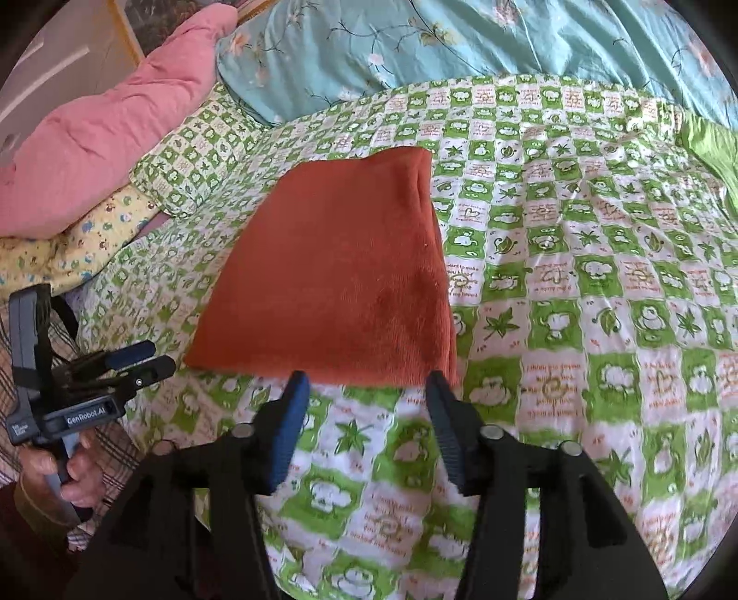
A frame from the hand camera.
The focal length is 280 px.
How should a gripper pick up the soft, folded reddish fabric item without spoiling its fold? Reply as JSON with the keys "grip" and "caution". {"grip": "pinch all the layers together at an edge", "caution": "lift slowly and keep the layers together so it does not unfold"}
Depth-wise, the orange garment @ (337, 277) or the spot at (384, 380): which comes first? spot at (384, 380)
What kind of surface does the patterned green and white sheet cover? A bed.
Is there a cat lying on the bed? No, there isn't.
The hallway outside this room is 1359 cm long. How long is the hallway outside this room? The hallway outside this room is 1359 cm long.
